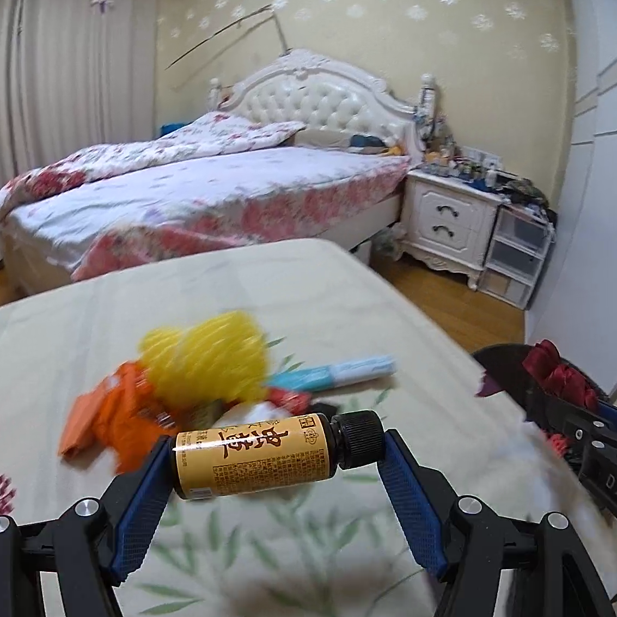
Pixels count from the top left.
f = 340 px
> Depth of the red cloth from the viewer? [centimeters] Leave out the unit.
15.0
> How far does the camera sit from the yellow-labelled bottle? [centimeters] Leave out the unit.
9.9
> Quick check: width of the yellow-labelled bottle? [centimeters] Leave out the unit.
2.2
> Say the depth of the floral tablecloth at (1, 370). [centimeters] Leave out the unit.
23.9
